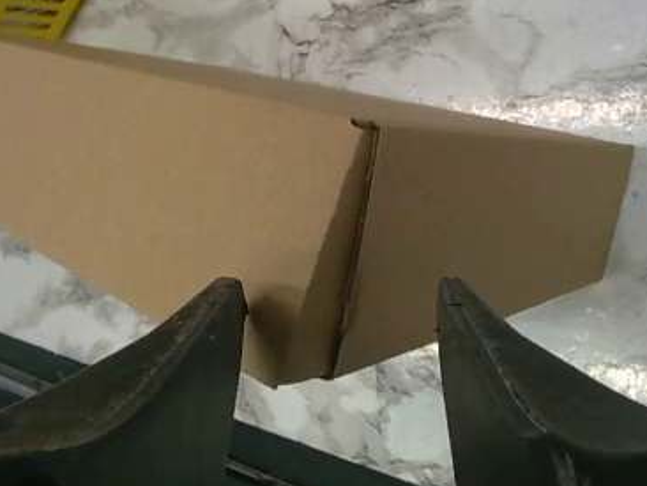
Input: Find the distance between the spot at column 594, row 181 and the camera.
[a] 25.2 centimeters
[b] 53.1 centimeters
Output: a
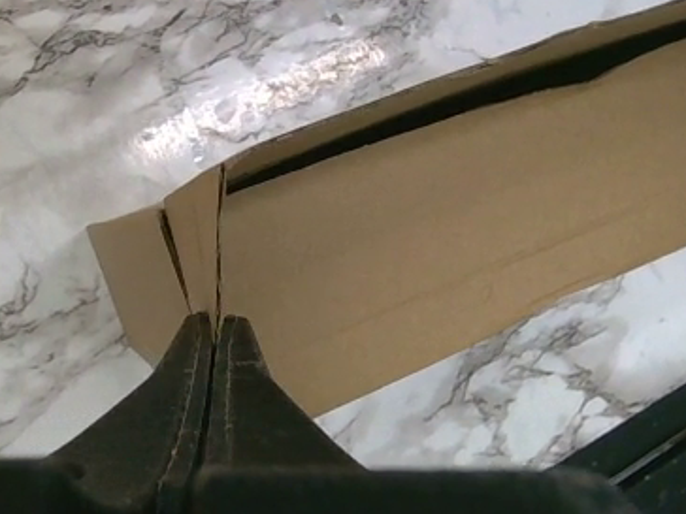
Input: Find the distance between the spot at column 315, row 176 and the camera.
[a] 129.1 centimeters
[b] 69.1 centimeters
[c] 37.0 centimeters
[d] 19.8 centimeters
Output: d
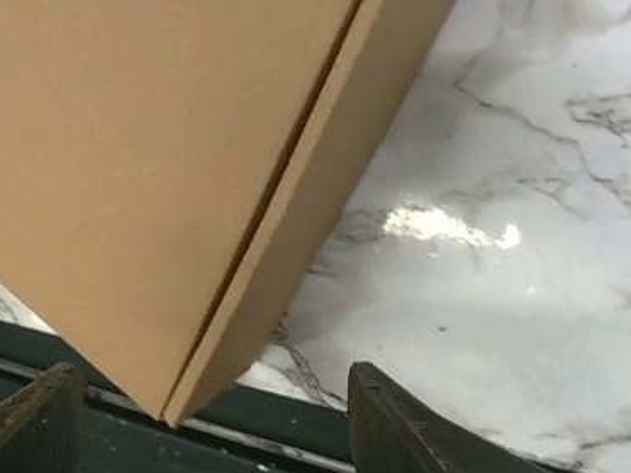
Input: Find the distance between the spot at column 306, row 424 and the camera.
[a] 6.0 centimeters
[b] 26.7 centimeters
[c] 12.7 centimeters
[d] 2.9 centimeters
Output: b
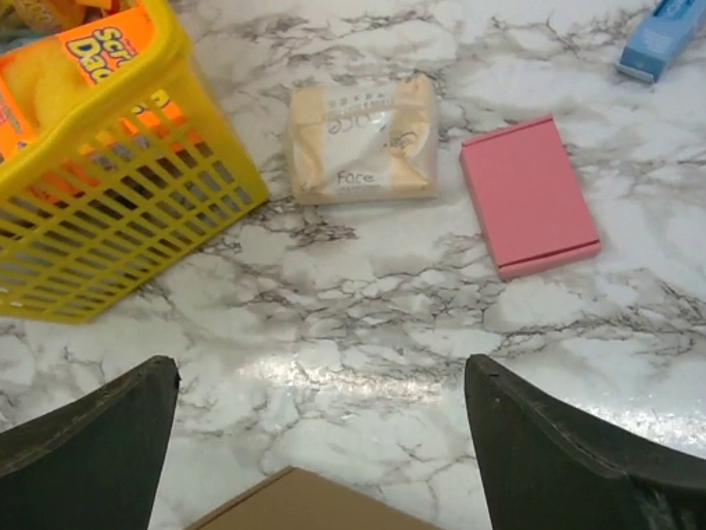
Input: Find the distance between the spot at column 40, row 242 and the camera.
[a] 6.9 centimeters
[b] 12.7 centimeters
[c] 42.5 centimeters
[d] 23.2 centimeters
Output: c
